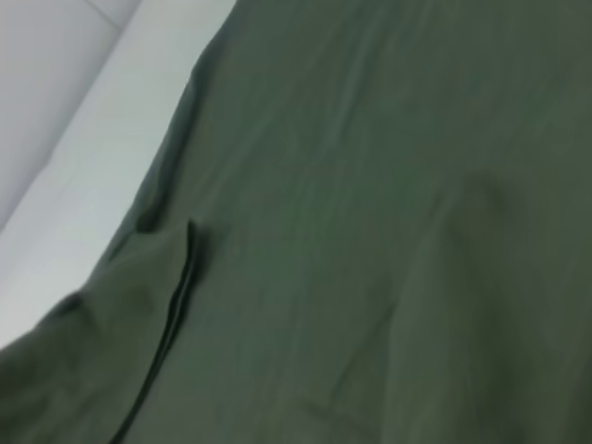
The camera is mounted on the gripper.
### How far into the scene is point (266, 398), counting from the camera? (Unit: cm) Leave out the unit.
42.7

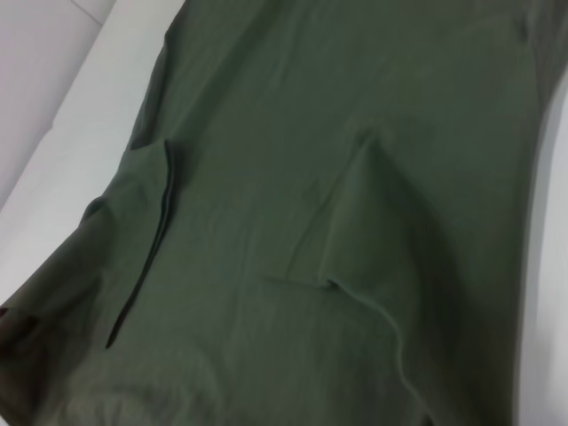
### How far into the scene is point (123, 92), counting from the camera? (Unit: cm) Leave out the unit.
72.1

